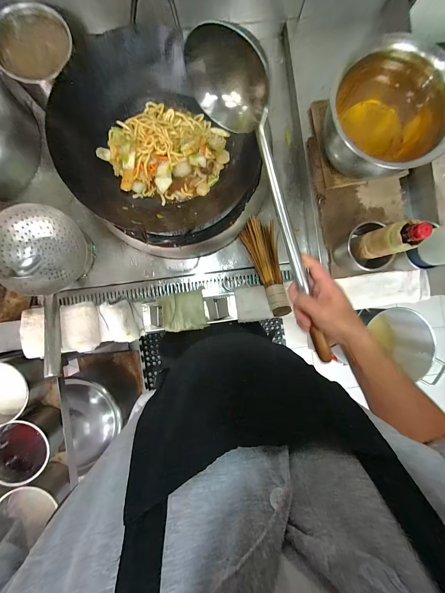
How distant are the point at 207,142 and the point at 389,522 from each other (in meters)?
0.664

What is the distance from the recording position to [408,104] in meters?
0.551

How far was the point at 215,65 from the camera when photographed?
32.4 cm

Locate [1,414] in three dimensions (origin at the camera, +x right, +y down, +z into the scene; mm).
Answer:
(-563, 301, 581)

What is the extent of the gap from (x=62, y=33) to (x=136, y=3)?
247 millimetres

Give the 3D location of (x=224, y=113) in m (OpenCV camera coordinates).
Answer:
(0.004, -0.298, 0.372)

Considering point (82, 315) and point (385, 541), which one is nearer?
point (385, 541)

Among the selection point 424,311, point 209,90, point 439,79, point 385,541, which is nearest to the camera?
point 385,541

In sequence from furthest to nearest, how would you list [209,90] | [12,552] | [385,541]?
[209,90] → [12,552] → [385,541]

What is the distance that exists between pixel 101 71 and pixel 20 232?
1.423ft

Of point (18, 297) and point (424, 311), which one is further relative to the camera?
point (424, 311)

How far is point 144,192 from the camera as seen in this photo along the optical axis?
22.09 inches

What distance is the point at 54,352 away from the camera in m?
0.544

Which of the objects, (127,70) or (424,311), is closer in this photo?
(127,70)

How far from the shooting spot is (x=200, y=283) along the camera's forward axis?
0.701 meters

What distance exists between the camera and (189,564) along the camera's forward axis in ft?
0.447

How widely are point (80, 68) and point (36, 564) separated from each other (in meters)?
0.753

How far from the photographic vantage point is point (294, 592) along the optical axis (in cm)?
12.4

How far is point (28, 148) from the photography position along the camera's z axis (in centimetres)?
63.7

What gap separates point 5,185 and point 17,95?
0.787 feet

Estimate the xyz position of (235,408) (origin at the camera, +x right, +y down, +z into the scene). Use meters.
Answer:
(0.022, 0.190, 0.385)

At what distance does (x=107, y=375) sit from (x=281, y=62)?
56.88 inches

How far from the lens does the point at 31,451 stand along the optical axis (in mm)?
644
